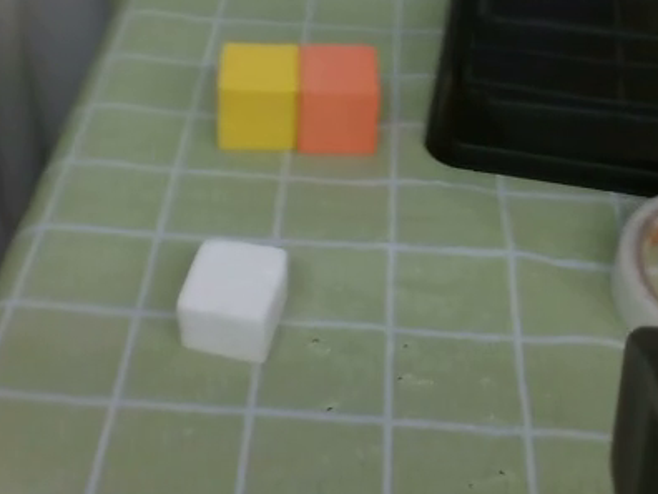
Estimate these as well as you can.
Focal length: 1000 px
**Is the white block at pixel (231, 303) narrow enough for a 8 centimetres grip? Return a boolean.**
true

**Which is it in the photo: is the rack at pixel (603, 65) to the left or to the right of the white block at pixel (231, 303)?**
right

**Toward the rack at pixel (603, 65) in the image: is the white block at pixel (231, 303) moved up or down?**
up

